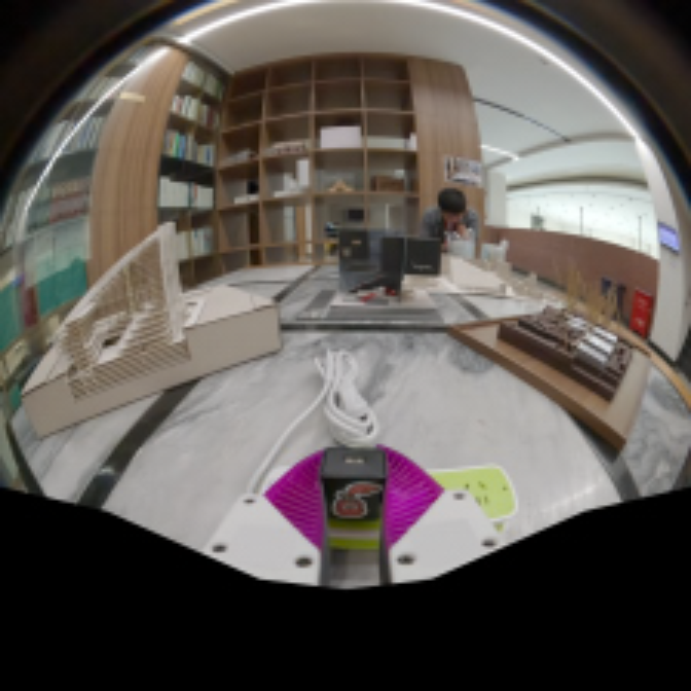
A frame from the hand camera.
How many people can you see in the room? One person
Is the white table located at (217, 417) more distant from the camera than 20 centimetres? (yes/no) yes
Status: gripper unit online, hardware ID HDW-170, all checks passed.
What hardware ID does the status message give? HDW-170
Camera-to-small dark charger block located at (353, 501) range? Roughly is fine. ~12 centimetres
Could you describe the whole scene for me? A gripper with purple ribbed fingers is holding a small dark block above a grey marble-patterned table, with a white cable and a green and white power strip nearby. Architectural-looking models sit on the left and right, and a dark-haired person is at the far side. Behind them are tall wooden shelves, some holding books, under bright ceiling lights.
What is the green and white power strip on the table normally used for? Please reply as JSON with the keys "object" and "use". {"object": "power strip", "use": "supplying electricity to several plugged-in devices"}
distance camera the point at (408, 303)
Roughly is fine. ~73 centimetres
